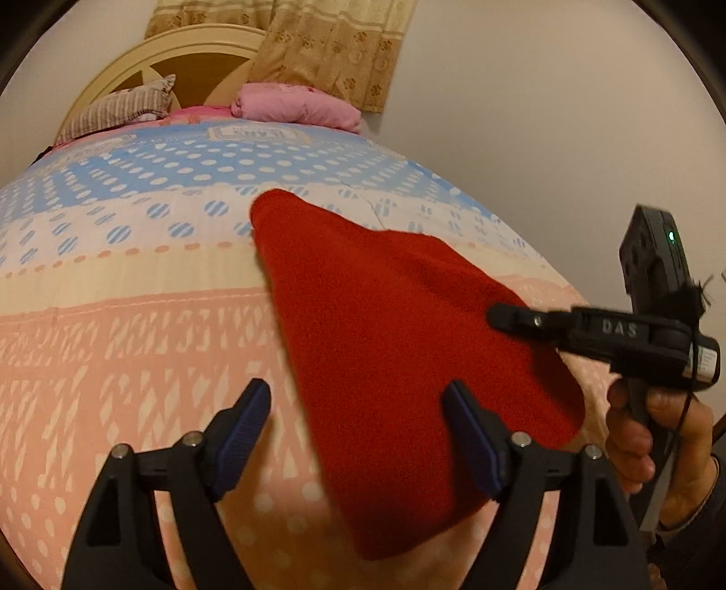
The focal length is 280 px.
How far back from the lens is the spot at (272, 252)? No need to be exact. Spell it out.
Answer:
twenty centimetres
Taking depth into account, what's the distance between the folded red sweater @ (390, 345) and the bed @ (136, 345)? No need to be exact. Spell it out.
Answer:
sixteen centimetres
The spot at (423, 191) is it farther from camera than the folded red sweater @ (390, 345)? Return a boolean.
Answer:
true
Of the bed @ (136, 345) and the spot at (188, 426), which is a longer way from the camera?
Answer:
the bed @ (136, 345)
